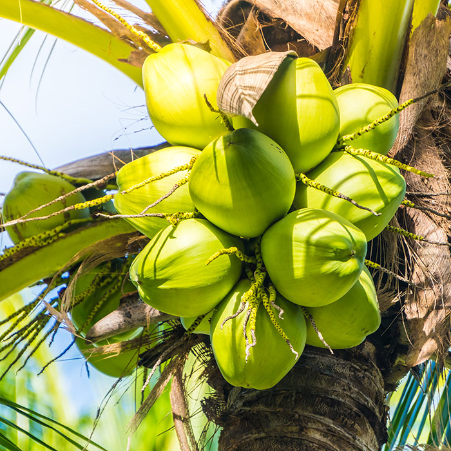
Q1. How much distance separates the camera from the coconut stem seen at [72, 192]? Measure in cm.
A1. It's 145.6cm away.

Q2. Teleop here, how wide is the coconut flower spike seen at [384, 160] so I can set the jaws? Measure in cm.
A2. Close to 1.2cm.

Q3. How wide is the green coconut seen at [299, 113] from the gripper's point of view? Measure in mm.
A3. About 205mm, judging by the image.

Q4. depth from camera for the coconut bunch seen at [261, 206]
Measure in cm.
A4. I'd say 134.4cm.

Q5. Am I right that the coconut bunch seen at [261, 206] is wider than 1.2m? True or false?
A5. false

